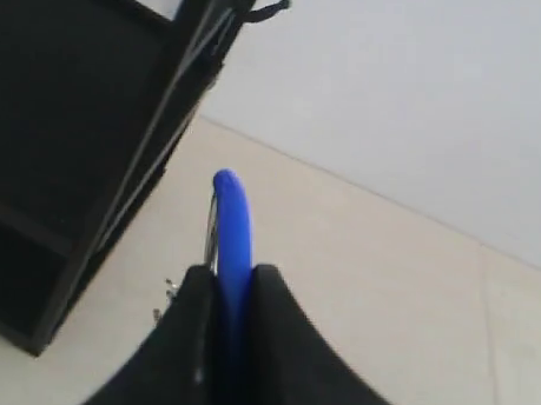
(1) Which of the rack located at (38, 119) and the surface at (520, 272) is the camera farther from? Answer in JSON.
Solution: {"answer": "surface at (520, 272)"}
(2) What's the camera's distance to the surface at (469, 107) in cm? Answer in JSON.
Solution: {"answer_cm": 63.4}
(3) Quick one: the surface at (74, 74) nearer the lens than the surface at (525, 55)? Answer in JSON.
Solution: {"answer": true}
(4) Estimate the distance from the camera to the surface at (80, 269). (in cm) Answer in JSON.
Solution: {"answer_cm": 37.0}
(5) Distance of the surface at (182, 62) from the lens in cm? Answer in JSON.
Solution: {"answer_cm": 23.4}
